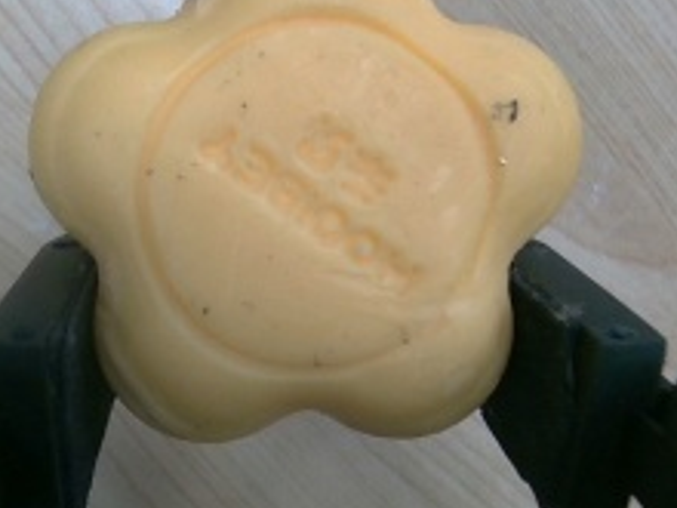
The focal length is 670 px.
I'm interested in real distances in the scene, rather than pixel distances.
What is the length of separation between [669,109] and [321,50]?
12.0 centimetres

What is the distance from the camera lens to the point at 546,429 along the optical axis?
3.12 inches

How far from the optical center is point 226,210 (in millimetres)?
67

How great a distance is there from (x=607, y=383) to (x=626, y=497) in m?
0.015

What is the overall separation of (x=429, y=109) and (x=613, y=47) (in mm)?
102

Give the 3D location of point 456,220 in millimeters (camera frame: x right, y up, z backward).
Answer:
(12, 3, -71)

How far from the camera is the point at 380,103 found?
0.221 ft

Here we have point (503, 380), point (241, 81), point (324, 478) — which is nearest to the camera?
point (241, 81)

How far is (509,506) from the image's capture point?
156mm

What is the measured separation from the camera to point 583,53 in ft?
0.496

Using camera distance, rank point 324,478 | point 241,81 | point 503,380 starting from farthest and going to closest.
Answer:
point 324,478
point 503,380
point 241,81

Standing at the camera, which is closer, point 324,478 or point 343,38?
point 343,38

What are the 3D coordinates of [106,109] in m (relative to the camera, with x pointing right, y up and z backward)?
(-0.024, 0.015, -0.066)

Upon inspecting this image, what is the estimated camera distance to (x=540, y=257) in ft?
0.299

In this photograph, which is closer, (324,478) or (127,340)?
(127,340)

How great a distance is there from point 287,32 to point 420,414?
42 millimetres

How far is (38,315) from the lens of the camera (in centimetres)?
6.7

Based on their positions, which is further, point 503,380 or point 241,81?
point 503,380

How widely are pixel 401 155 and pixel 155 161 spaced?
2.5 centimetres

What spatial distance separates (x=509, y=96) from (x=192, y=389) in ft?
0.149

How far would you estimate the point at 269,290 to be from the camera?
69mm

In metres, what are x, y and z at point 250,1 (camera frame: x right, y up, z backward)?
(-0.009, 0.025, -0.067)

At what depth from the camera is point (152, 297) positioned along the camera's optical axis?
69 millimetres
